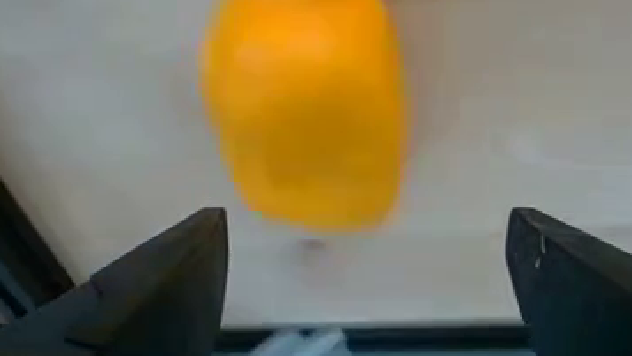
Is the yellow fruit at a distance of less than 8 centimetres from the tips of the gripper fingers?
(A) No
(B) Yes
B
